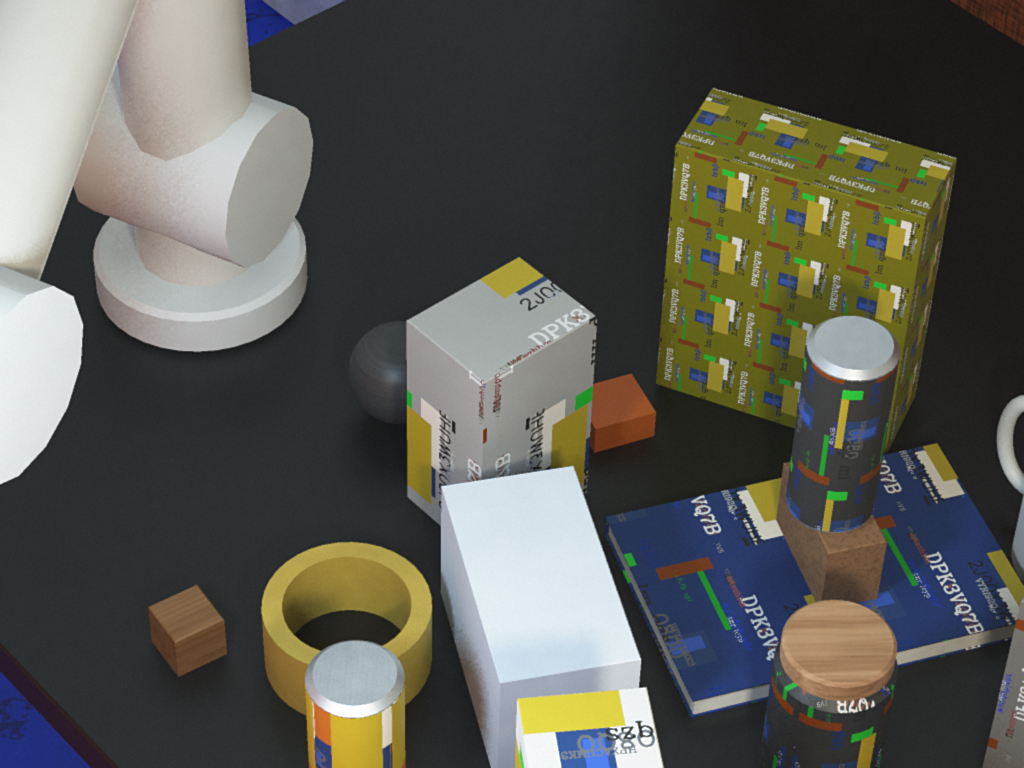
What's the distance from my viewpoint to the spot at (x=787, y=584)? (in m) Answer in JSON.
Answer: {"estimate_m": 1.65}
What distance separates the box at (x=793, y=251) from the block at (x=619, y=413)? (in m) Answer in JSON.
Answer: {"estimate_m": 0.16}
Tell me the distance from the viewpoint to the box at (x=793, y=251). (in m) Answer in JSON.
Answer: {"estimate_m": 1.67}
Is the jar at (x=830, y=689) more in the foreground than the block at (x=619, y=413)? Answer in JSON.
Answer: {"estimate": true}
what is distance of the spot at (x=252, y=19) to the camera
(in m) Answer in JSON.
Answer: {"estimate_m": 3.53}
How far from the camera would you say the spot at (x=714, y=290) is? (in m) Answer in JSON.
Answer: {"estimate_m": 1.72}
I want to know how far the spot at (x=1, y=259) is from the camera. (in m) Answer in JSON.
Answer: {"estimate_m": 1.39}
